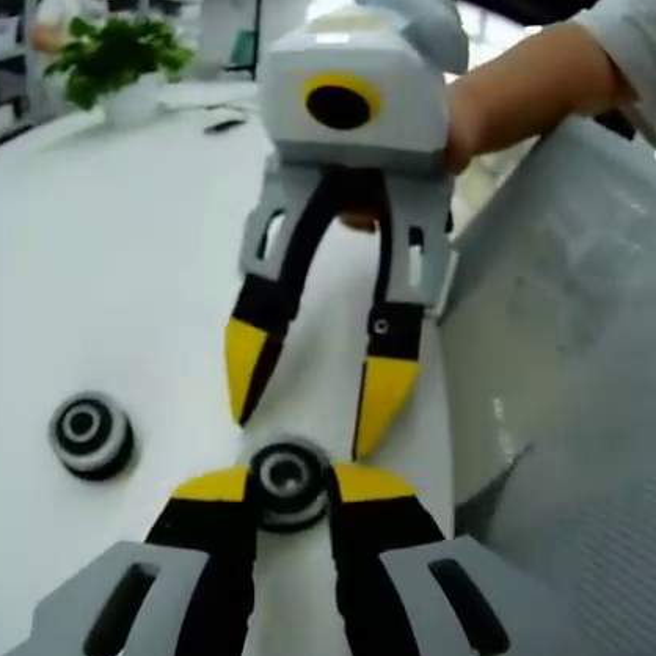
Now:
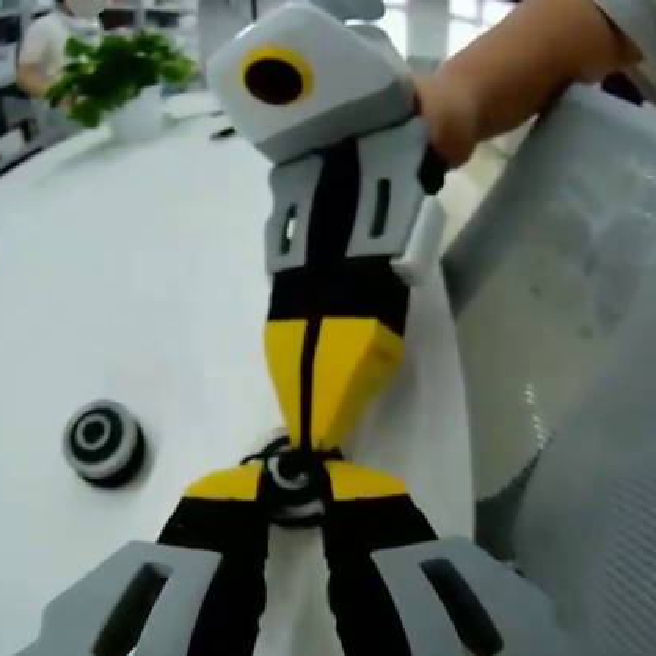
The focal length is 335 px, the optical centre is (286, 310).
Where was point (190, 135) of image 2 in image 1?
[184, 126]
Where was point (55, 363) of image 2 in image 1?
[41, 350]
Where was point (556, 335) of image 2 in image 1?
[534, 352]
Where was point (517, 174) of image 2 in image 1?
[507, 196]
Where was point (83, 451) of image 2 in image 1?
[71, 442]
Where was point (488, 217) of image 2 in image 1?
[476, 234]
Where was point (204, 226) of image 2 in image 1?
[195, 221]
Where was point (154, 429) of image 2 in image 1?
[142, 423]
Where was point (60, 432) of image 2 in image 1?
[46, 421]
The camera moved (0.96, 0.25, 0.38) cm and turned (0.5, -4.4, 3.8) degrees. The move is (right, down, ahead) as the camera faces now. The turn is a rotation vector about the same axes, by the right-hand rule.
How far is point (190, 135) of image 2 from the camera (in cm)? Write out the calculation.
Same point in image 1: (184, 126)
Lens distortion: too large to triangulate
Depth ≈ 62.7 cm
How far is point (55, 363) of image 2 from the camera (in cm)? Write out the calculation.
Same point in image 1: (41, 350)
Lens distortion: too large to triangulate
Depth ≈ 18.8 cm
